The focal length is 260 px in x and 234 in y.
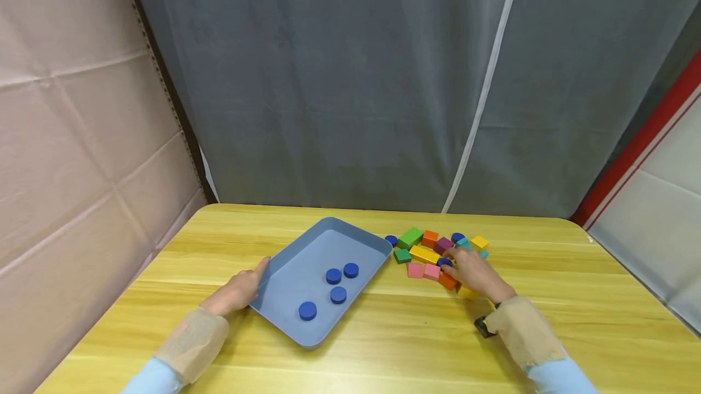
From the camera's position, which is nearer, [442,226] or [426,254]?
[426,254]

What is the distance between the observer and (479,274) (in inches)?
15.73

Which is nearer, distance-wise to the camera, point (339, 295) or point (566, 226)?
point (339, 295)

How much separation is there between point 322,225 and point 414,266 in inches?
8.76

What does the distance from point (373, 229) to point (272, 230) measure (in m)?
0.242

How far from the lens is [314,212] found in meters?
0.683

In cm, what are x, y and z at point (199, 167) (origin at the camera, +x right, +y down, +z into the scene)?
(-47.0, -9.8, 78.8)

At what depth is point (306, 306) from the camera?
0.436 metres

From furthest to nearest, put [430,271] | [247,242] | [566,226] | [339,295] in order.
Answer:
[566,226] > [247,242] > [430,271] > [339,295]

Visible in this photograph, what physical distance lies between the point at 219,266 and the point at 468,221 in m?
0.589

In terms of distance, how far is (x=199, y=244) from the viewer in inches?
22.72

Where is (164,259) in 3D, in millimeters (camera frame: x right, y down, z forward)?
(-396, 150, 540)

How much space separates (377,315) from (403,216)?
291mm

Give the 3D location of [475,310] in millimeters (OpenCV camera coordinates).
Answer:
(219, 226, 454)

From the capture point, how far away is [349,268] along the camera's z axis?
0.507 m

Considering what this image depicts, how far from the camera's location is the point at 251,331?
0.420 meters

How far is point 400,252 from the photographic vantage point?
21.65 inches

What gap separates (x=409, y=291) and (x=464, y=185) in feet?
1.028

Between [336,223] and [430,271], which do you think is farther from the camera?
[336,223]

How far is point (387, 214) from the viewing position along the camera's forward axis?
0.669 m

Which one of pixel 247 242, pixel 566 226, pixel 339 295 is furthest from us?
pixel 566 226

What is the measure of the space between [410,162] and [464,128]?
135 mm

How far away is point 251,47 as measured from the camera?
47.0cm
